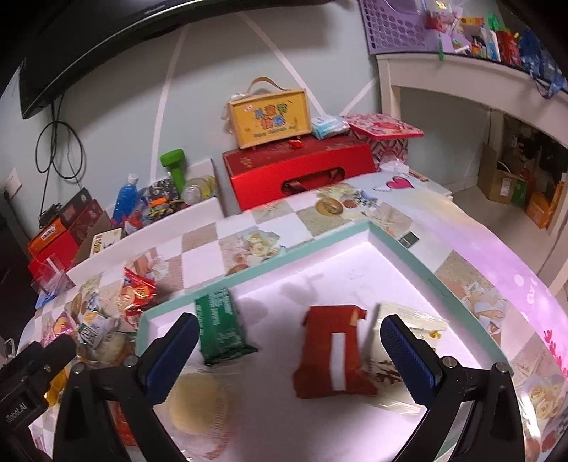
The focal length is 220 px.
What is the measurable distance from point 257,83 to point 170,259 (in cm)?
52.3

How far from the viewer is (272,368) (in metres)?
0.169

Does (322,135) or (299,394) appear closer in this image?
(299,394)

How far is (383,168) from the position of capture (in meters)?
0.507

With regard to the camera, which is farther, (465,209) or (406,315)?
(465,209)

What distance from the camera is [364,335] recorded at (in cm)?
17.3

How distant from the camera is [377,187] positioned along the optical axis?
34.6 centimetres

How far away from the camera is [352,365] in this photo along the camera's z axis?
0.125 meters

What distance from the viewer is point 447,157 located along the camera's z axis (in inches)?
35.23

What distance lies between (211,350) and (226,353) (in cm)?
1.5

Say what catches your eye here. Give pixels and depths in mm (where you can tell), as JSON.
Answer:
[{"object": "white desk", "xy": [461, 78]}, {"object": "brown pouch", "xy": [333, 355], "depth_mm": 136}, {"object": "green packet", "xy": [218, 326], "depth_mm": 181}, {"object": "round pale bun", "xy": [197, 401], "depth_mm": 117}, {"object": "cream packet", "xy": [383, 350]}]

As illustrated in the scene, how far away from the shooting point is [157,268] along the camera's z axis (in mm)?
288

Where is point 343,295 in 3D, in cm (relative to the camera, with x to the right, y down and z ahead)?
(5.5, 4.4, 21.0)

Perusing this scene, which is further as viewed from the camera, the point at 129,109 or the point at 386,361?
the point at 129,109

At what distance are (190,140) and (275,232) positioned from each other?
45.1 cm

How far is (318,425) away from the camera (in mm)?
124

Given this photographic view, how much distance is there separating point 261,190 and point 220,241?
0.524 feet

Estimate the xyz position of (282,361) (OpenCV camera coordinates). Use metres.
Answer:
(-0.004, 0.096, 0.171)
